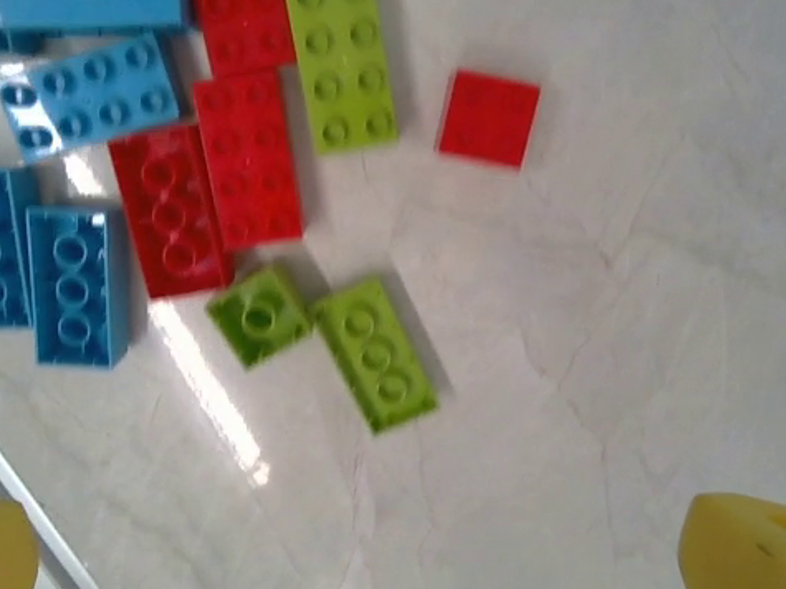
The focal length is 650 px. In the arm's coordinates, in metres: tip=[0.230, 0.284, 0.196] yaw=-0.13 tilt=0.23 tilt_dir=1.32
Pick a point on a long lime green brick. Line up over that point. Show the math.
Long lime green brick: pixel (331, 4)
Going straight down, the gripper lands at: (338, 270)
Offset right in the image ≈ -0.001 m
Offset up in the image ≈ 0.101 m
Image right, in the arm's axes = (cos(yaw), sin(yaw)) = (cos(-0.13), sin(-0.13)) = (0.992, -0.130)
Image up, in the arm's axes = (-sin(yaw), cos(yaw)) = (0.130, 0.992)
Move = offset right × image right + offset up × image up = -0.001 × (0.992, -0.130) + 0.101 × (0.130, 0.992) = (0.012, 0.100) m
New position = tip + move = (0.230, 0.284) + (0.012, 0.100) = (0.242, 0.384) m
Length of the move = √(0.012² + 0.100²) = 0.101 m
Lined up before moving (within 0.02 m)? 0.101 ≥ 0.02, so no
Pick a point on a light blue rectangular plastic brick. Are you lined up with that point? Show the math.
Light blue rectangular plastic brick: pixel (78, 244)
Going straight down, the gripper lands at: (338, 270)
Offset right in the image ≈ -0.102 m
Offset up in the image ≈ 0.015 m
Image right, in the arm's axes = (cos(yaw), sin(yaw)) = (cos(-0.13), sin(-0.13)) = (0.992, -0.130)
Image up, in the arm's axes = (-sin(yaw), cos(yaw)) = (0.130, 0.992)
Move = offset right × image right + offset up × image up = -0.102 × (0.992, -0.130) + 0.015 × (0.130, 0.992) = (-0.099, 0.028) m
New position = tip + move = (0.230, 0.284) + (-0.099, 0.028) = (0.131, 0.312) m
Length of the move = √((-0.099)² + 0.028²) = 0.103 m
Lined up (within 0.02 m)? 0.103 ≥ 0.02, so no
